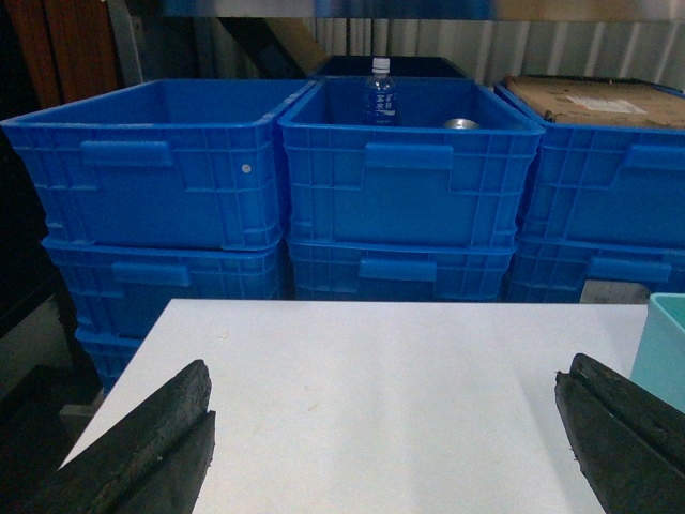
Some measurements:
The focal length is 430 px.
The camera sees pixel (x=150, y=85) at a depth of 789 mm.
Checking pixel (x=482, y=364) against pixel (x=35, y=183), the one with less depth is pixel (x=482, y=364).
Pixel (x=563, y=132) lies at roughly 534 mm from the camera.
